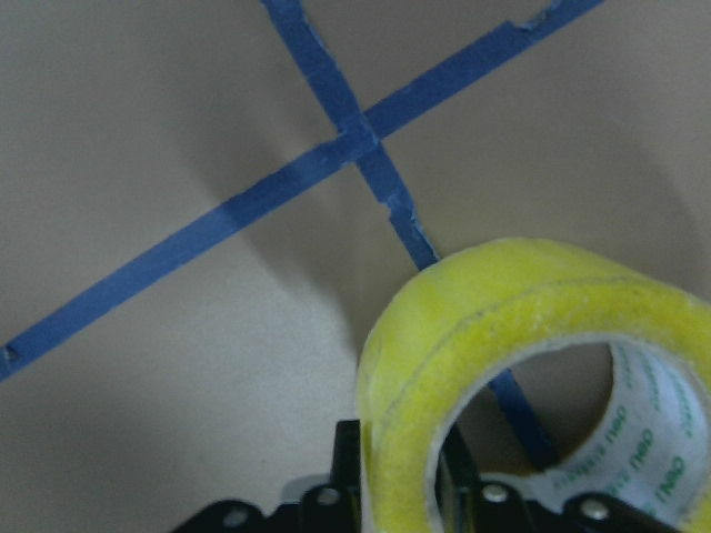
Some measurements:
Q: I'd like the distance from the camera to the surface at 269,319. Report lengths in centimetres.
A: 17.7 cm or so.
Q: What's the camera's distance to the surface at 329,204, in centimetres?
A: 16.5 cm from the camera.
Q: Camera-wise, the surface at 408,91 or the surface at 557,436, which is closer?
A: The surface at 408,91 is closest.
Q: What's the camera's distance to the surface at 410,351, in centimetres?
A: Depth: 13.8 cm.
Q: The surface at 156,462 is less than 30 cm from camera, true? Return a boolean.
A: True
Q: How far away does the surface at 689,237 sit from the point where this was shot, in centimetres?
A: Approximately 17.4 cm.
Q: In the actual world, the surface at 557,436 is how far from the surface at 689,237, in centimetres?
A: Looks like 8.6 cm.
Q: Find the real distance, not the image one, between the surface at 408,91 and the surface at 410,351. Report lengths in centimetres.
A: Just about 7.7 cm.
